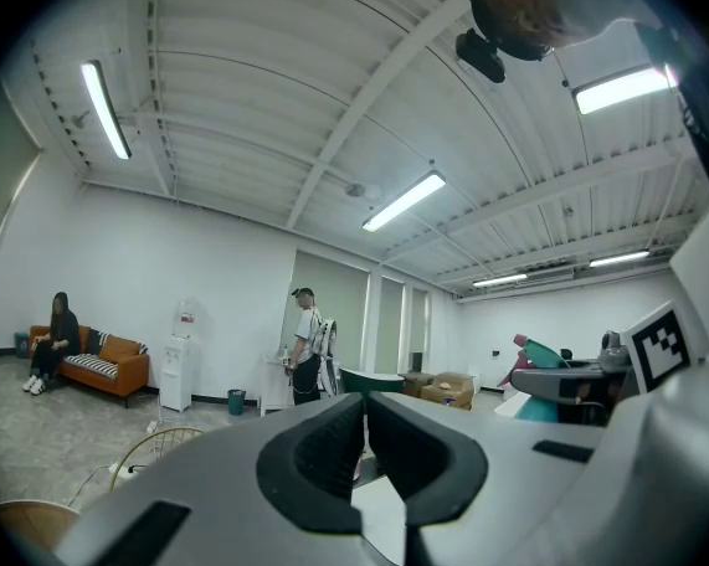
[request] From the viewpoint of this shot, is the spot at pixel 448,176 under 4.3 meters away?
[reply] yes
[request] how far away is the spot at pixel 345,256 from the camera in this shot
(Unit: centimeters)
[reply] about 350.2 centimeters
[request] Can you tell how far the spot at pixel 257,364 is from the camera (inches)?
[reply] about 91.8 inches
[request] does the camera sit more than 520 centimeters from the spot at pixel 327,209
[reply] no
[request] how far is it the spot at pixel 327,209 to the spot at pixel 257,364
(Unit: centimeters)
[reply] about 239.3 centimeters
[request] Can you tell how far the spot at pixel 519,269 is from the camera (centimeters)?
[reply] about 331.9 centimeters
